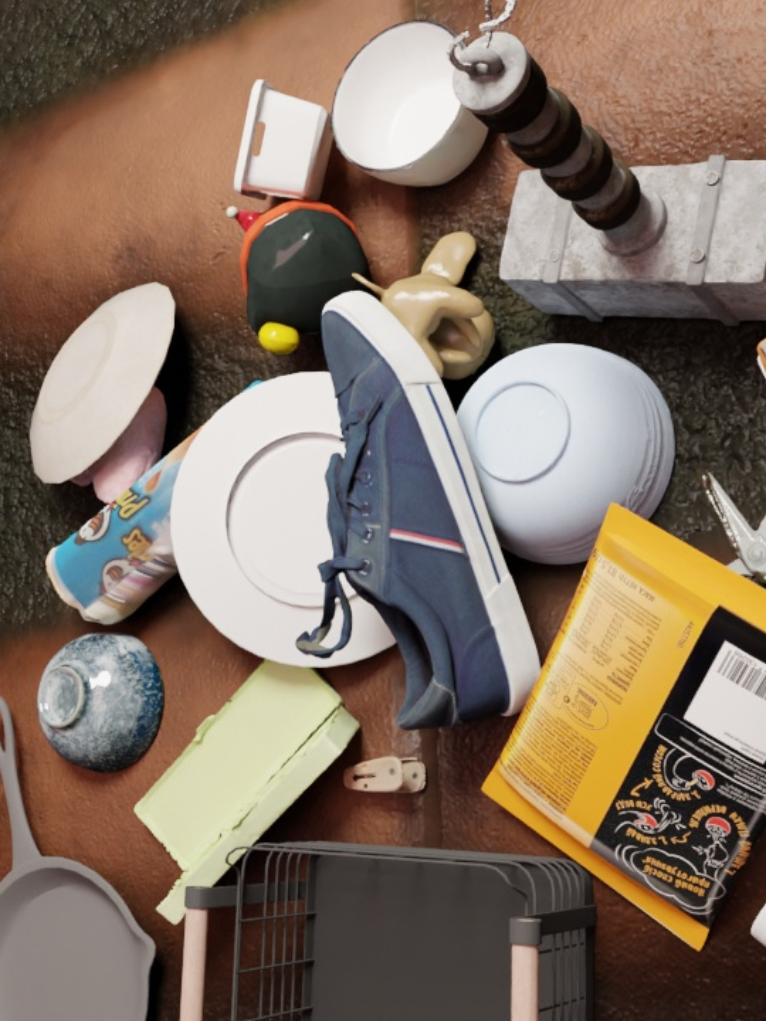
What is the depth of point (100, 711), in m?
1.001
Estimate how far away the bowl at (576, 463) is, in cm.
84.1
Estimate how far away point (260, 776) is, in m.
0.906
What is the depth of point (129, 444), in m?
1.046
